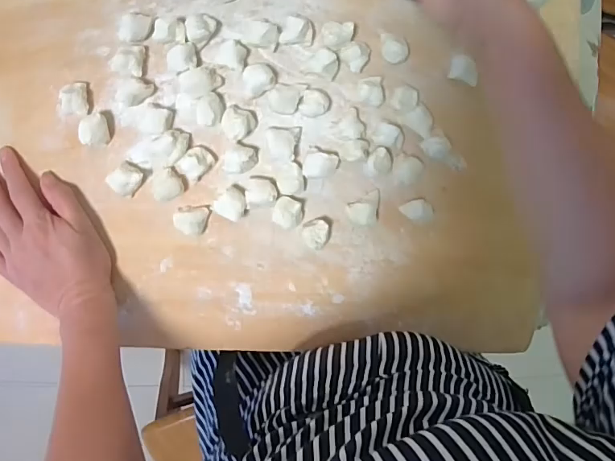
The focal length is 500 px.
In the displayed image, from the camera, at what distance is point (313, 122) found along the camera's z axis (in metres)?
0.44

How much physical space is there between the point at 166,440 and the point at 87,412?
633 mm

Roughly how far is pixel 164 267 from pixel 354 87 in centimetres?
24.2

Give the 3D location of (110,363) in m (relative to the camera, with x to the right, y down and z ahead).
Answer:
(-0.157, 0.102, 0.361)

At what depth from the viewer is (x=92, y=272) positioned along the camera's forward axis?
39.7 centimetres

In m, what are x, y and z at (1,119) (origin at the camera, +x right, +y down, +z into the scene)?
(-0.276, -0.114, 0.384)

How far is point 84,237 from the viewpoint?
0.39 m

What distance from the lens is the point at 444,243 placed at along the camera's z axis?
494mm

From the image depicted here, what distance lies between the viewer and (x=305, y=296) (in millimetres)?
481

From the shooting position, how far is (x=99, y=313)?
38.2 cm

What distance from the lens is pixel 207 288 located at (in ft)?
1.52

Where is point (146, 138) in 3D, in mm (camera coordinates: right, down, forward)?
(-138, -84, 414)

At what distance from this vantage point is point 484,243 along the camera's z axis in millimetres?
495

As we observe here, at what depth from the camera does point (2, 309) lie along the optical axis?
42.9 cm
